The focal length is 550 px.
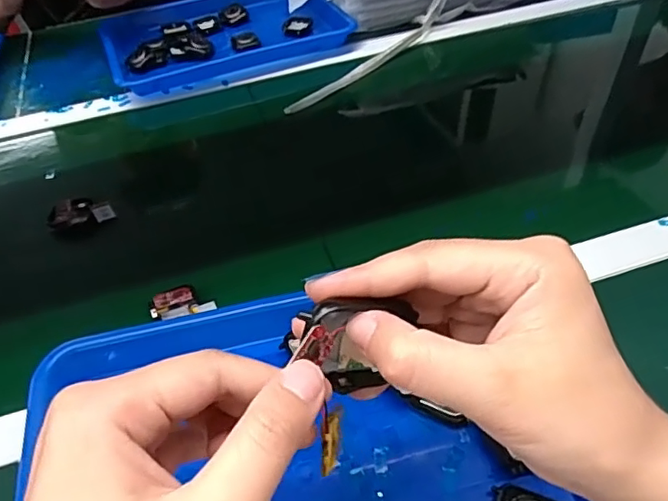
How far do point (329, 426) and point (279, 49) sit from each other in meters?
0.660

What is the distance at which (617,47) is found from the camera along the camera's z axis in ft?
2.902

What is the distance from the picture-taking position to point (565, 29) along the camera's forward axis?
89.8 centimetres

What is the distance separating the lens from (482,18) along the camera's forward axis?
787 millimetres

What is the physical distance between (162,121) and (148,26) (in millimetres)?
199

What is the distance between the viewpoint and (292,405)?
0.161 meters

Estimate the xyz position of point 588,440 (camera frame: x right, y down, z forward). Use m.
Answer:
(0.079, 0.059, 0.176)

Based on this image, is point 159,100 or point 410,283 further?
point 159,100

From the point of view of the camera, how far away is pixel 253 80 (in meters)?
0.730

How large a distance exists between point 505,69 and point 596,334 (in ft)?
2.675

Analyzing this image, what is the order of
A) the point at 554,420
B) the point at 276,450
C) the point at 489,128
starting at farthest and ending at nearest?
the point at 489,128 → the point at 554,420 → the point at 276,450

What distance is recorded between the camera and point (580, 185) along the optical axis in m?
0.984

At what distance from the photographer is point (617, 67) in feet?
2.968

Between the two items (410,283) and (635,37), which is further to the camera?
(635,37)

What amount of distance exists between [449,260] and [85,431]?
0.403ft

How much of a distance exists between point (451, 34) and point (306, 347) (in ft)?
2.334

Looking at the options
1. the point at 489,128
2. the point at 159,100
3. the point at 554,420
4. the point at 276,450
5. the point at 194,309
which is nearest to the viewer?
the point at 276,450

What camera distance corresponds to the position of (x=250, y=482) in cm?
14.4

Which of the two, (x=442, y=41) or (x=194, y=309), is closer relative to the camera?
(x=194, y=309)

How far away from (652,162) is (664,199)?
8.2 cm

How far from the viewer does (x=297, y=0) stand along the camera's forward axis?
2.632ft

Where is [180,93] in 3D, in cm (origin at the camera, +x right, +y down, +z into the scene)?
(-20.1, -20.4, 71.4)

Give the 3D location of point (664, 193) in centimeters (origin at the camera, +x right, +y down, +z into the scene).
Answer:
(66.4, -11.5, 114.6)
